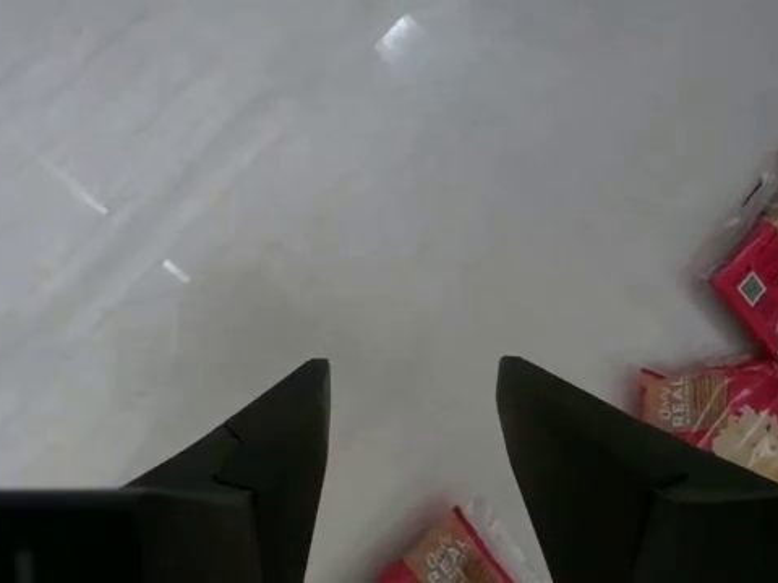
(1) Based on the hand-eye camera, up or down to aim at the popcorn bag seen at (730, 407)?
Solution: down
(2) Would you say the popcorn bag seen at (730, 407) is left or right of the gripper?
Solution: right
(3) How far must you still advance to be level with the popcorn bag seen at (730, 407)? Measure in centimeters.
Solution: ~12 cm
